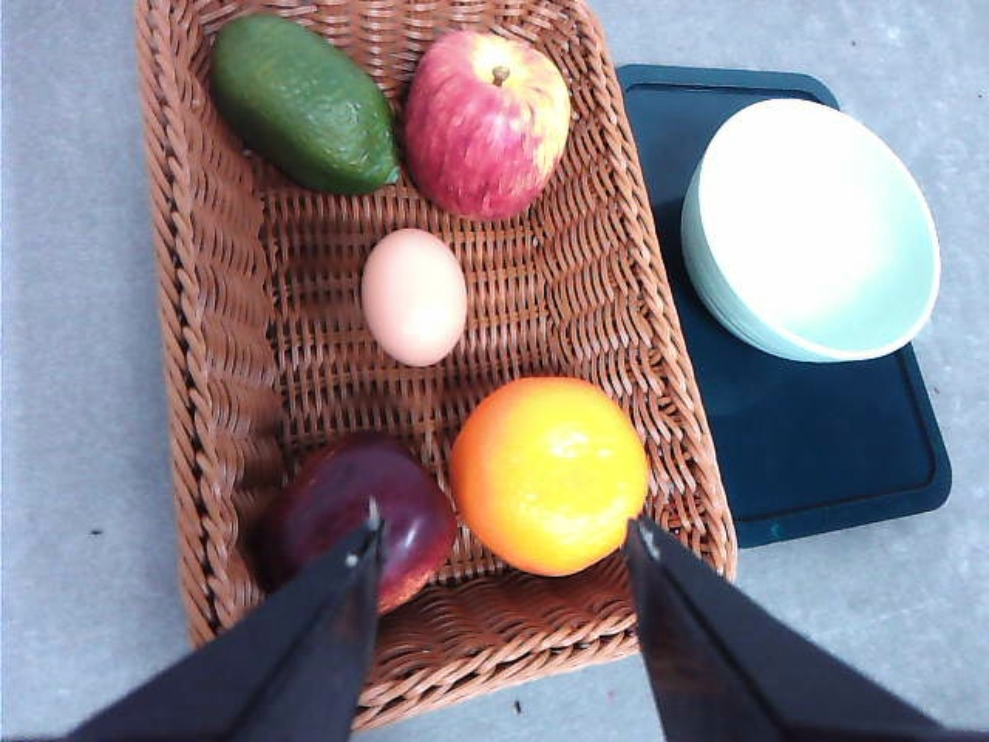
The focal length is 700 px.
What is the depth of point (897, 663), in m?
0.359
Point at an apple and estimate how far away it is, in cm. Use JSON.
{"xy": [487, 122], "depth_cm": 27.7}
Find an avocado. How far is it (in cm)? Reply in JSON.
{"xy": [305, 104], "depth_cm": 27.5}
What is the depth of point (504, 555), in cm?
26.5
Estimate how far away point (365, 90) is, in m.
0.286
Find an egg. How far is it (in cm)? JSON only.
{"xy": [414, 296], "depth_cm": 28.0}
